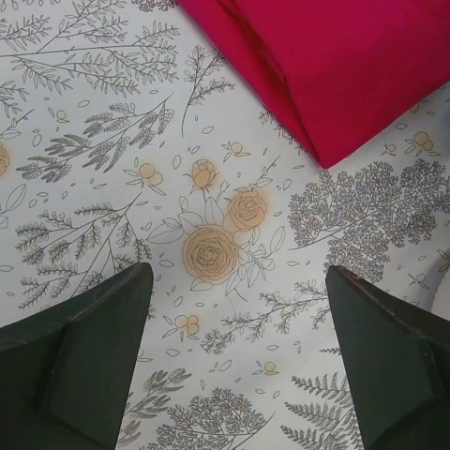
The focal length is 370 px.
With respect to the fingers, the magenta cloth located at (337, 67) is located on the right.
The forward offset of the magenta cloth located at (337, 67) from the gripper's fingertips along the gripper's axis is 154 mm.
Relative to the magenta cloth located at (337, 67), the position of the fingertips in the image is lower.
